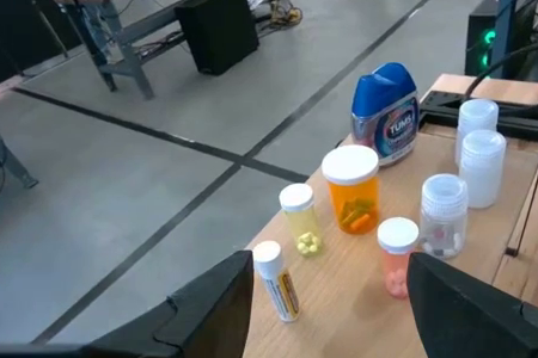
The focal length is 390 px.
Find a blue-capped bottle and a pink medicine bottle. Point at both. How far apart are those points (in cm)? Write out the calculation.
Blue-capped bottle: at (386, 111), depth ≈ 35.6 cm
Pink medicine bottle: at (397, 230), depth ≈ 25.4 cm
Offset in the image plane ≈ 10.4 cm
Depth offset = 35.6 - 25.4 = 10.2 cm
Total distance = √(offset in the image plane² + depth offset²) = √(10.4² + 10.2²) = 14.6 cm
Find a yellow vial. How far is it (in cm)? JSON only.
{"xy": [295, 196], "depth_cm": 30.1}
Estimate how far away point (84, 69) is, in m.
4.015
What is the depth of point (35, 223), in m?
2.197
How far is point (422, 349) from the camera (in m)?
0.255
